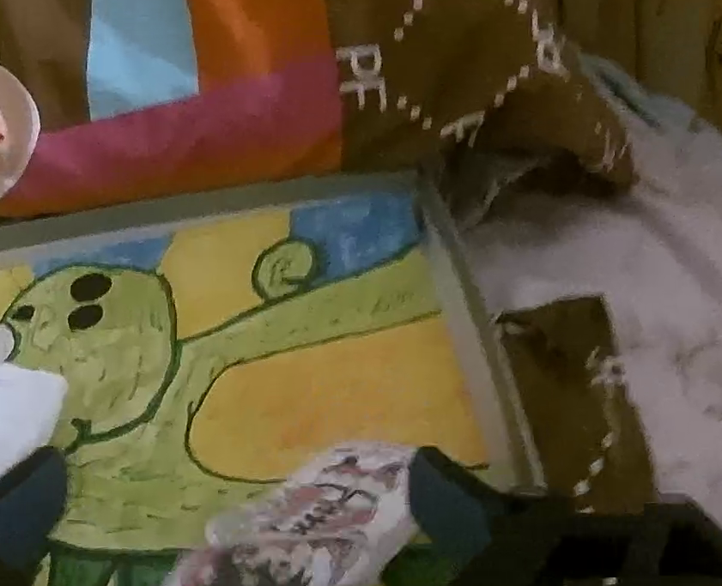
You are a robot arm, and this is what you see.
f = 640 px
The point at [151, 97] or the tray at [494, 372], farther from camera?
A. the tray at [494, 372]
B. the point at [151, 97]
B
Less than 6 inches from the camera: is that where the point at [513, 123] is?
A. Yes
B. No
B
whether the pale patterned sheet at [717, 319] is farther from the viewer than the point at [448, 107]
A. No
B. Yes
A
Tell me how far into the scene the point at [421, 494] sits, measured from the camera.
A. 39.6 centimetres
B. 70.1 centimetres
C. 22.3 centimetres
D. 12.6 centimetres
D
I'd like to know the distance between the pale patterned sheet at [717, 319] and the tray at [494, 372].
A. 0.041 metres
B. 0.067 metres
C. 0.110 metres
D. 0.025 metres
C
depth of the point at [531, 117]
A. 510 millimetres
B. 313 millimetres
B
